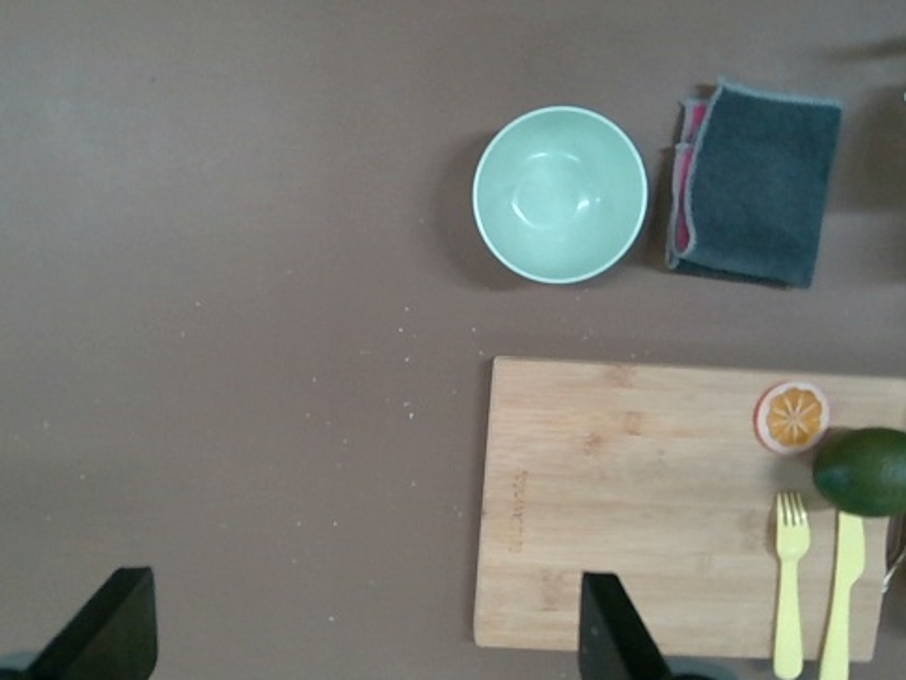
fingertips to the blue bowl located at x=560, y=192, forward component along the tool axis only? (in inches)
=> 15.1
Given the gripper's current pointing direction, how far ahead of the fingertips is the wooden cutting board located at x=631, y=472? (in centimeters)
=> 38.7
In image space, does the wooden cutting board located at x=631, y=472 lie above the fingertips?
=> yes
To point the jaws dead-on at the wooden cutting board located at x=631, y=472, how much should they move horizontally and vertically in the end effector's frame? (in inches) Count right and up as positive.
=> (+7.0, -3.9)
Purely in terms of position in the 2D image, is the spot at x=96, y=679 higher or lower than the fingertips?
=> lower
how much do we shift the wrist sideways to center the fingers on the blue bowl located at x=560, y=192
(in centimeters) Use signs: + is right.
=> +11.6
